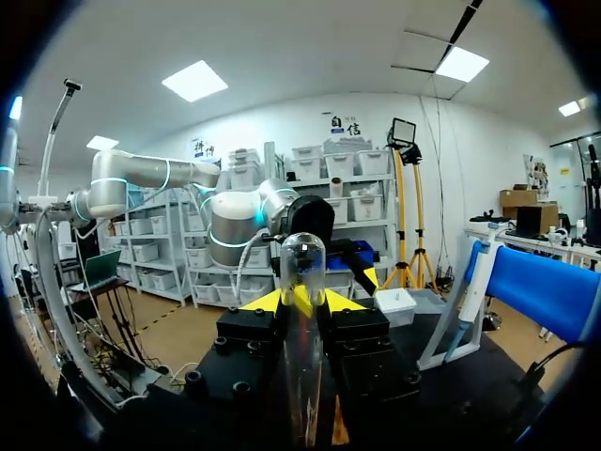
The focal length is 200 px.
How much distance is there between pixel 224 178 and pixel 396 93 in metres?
2.503

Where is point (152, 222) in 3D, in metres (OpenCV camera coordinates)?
(-2.047, 0.027, 2.098)

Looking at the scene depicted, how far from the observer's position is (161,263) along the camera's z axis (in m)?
2.259

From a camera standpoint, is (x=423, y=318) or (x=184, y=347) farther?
(x=184, y=347)

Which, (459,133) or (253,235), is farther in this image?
(459,133)

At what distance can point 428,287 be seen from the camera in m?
1.986

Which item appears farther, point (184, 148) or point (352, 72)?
point (184, 148)

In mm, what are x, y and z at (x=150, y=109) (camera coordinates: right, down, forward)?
(-2108, -1518, 1771)

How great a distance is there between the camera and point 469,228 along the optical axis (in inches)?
68.27

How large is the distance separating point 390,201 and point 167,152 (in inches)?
136.65

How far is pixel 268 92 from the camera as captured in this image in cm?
211.4

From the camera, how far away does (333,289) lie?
186.4cm

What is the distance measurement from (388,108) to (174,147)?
3325 millimetres

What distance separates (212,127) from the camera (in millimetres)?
2506

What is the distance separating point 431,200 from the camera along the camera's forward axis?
2112 mm

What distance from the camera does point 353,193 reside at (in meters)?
1.738

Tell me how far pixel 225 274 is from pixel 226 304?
1.448ft

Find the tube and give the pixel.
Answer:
(302,329)
